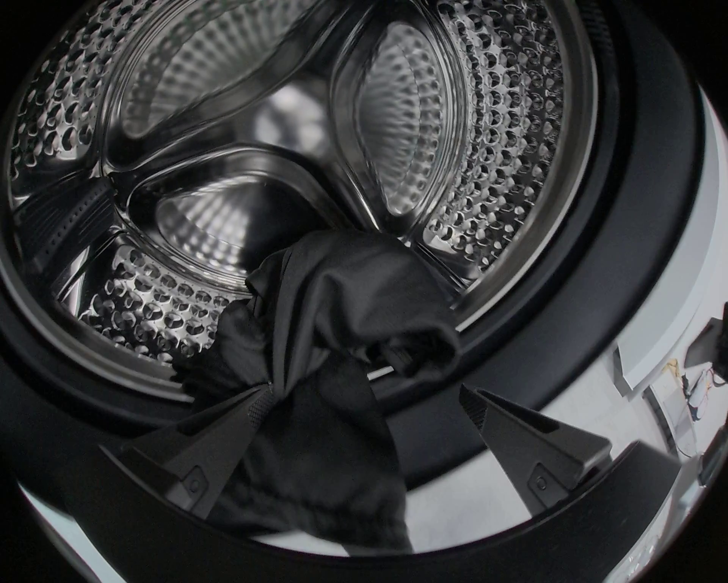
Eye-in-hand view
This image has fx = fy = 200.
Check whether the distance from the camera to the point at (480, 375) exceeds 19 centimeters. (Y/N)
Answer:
N
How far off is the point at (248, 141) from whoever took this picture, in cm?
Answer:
approximately 16.2 centimeters
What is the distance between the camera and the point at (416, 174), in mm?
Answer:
approximately 278 millimeters
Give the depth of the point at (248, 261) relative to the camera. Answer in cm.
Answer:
approximately 27.8 centimeters
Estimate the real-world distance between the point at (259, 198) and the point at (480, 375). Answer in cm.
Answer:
approximately 29.2 centimeters
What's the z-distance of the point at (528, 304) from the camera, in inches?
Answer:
approximately 3.7 inches
